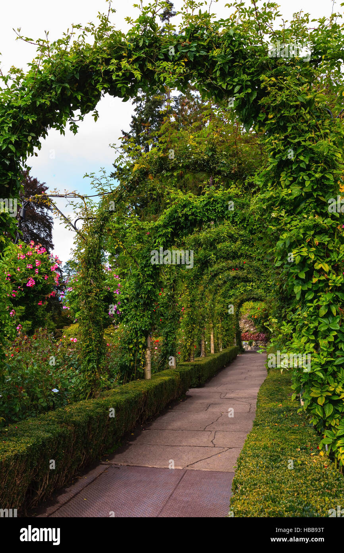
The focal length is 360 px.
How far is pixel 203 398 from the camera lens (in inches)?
381

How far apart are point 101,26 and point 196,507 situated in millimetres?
4745

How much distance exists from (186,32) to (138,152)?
3.43 m

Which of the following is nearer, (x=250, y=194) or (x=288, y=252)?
(x=288, y=252)

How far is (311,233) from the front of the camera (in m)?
2.94

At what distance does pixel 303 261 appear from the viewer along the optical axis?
9.94 ft

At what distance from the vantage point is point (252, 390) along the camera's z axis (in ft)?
35.0

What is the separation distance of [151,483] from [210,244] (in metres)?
6.66

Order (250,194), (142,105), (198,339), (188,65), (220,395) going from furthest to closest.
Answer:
(142,105)
(198,339)
(220,395)
(250,194)
(188,65)

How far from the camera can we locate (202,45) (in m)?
3.41

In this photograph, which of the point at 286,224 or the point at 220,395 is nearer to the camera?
the point at 286,224

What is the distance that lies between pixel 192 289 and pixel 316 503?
925 cm

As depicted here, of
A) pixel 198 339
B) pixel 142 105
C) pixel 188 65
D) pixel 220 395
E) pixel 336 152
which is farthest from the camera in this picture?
pixel 142 105

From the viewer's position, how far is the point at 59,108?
3.70 m

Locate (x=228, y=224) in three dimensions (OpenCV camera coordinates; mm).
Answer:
(1143, -1046, 7320)

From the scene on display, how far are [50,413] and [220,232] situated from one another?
5927 millimetres

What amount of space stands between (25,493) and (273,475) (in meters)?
2.18

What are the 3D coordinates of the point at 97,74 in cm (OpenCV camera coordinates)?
(-74, -200, 360)

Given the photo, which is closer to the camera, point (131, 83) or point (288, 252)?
point (288, 252)

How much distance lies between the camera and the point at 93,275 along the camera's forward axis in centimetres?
597

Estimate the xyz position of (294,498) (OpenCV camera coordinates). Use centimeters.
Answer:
(78, 141, 231)

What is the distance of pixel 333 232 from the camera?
2.96 m

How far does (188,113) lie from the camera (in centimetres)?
1844
